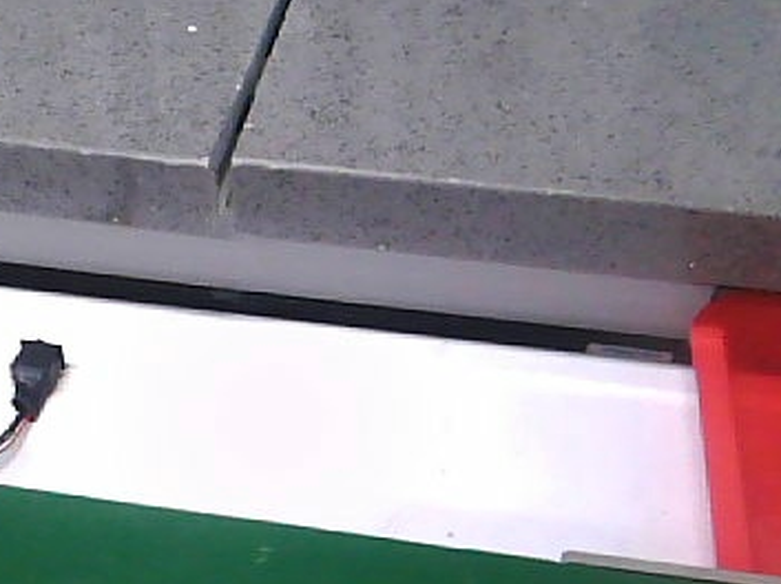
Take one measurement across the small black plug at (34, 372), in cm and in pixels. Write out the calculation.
Real size ≈ 3.7 cm
Edge pixels: (16, 411), (49, 343)
Size in the image = √((49 − 16)² + (411 − 343)²) = 76 px
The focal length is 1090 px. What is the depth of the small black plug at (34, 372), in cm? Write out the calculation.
Depth = focal length × real size ÷ size in the image = 1090 × 3.7 ÷ 76 = 53.1 cm
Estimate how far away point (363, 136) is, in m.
0.48
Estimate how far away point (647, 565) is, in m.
0.36
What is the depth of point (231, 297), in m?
0.55
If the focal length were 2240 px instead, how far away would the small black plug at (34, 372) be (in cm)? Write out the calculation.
Depth = focal length × real size ÷ size in the image = 2240 × 3.7 ÷ 76 = 109.1 cm
